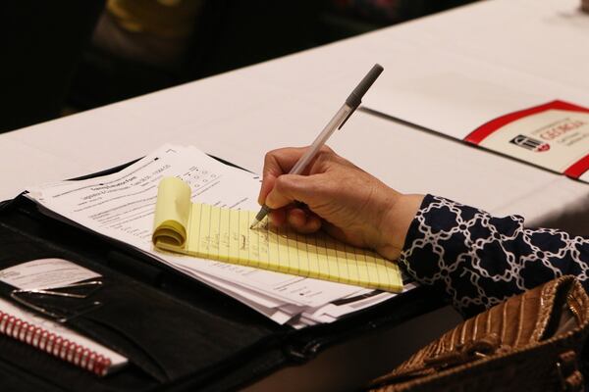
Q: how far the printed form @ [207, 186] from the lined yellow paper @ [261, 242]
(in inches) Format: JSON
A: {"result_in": 4.0}
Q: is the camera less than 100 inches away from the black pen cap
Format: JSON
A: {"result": true}
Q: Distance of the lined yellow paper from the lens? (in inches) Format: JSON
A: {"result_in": 45.9}
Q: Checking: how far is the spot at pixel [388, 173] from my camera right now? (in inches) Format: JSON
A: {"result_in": 53.9}
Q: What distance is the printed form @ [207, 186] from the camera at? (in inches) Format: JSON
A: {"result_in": 49.0}
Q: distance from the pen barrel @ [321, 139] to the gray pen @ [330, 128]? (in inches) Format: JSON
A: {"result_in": 0.6}
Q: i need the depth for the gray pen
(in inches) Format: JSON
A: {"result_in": 47.6}
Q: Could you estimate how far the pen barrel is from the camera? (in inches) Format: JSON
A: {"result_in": 47.1}
